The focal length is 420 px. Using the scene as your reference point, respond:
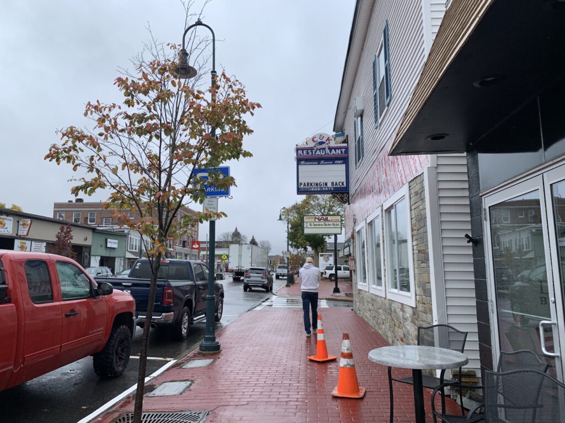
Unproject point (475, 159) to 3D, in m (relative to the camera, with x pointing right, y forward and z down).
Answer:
(2.29, 5.00, -0.62)

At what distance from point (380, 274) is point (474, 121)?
5882 millimetres

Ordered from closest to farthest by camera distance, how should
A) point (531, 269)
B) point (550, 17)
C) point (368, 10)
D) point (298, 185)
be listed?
point (550, 17)
point (531, 269)
point (368, 10)
point (298, 185)

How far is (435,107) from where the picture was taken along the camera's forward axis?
4.06m

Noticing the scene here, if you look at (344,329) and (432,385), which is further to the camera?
(344,329)

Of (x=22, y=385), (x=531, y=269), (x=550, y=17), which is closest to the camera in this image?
(x=550, y=17)

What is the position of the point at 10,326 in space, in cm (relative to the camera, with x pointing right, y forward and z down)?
(-263, 408, 111)

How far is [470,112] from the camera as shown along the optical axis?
4215 millimetres

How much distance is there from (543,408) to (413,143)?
10.3 ft

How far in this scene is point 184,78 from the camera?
4746 mm

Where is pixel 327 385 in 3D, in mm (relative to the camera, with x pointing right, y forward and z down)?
(616, 5781, 2391)

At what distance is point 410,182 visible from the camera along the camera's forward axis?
6.48 metres

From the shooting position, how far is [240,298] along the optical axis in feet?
70.8

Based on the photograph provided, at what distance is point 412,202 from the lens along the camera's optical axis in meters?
6.36

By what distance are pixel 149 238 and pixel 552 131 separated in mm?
3687

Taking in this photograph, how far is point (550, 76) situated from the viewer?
140 inches

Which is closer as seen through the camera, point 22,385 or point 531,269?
point 531,269

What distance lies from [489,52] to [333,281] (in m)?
39.6

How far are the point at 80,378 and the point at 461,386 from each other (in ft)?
18.3

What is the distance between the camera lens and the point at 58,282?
16.9 ft

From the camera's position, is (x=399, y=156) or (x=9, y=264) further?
(x=399, y=156)

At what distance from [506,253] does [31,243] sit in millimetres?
31116

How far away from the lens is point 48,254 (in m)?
5.29
